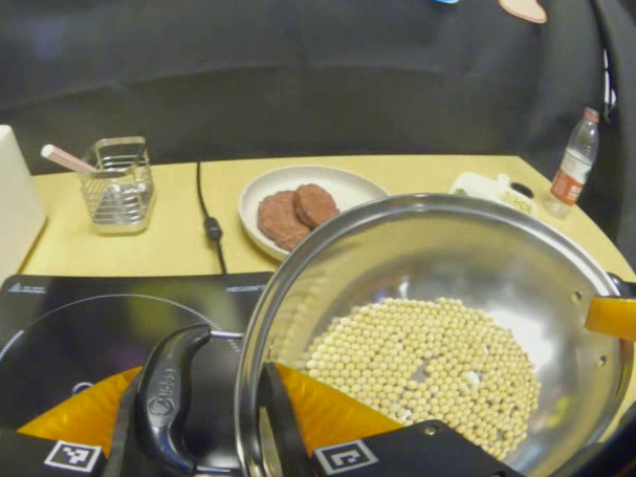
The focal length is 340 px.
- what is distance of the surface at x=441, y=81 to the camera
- I'd say 59.0 cm.
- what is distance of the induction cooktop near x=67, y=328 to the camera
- I'd say 21.1 cm.
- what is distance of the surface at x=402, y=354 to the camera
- I'd say 22.5 cm.
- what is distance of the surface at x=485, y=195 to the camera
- I'd say 53.5 cm.
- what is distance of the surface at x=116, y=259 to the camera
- I'd say 35.7 cm.
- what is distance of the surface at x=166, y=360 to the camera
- I'd say 11.8 cm.
